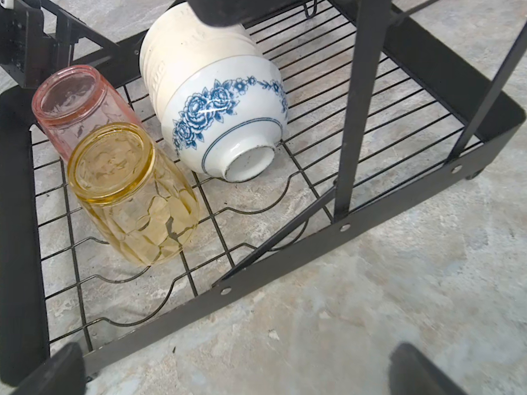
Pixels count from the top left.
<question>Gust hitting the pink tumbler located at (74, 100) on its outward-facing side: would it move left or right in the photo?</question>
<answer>Right.</answer>
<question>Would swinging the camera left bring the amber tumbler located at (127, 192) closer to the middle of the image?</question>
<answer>Yes.</answer>
